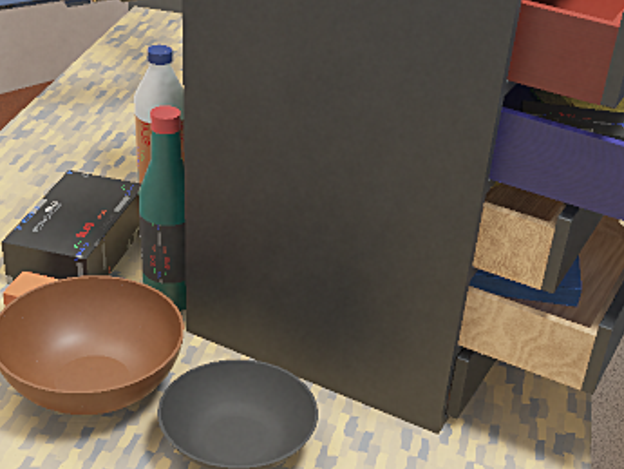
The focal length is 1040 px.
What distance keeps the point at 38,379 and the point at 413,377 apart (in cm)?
37.6

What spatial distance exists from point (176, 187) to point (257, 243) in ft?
0.402

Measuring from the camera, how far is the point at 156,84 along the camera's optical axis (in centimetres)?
126.6

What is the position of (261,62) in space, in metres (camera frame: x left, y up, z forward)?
(0.044, 0.150, 0.924)

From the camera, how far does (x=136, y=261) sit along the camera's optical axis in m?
1.243

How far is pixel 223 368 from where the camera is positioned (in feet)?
3.388

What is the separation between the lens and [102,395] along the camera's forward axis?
95.1 centimetres

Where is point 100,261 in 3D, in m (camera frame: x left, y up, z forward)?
(0.240, -0.031, 1.182)

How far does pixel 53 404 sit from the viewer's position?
96.0cm

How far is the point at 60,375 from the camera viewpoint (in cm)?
105.7

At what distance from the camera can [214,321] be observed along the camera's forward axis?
1.106m

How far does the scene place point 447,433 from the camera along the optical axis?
1.023 m

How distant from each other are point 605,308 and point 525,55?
259mm

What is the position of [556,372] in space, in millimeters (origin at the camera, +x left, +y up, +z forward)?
(-224, -126, 940)

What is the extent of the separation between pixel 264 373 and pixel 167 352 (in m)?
0.106

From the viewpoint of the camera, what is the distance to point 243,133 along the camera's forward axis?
970 millimetres
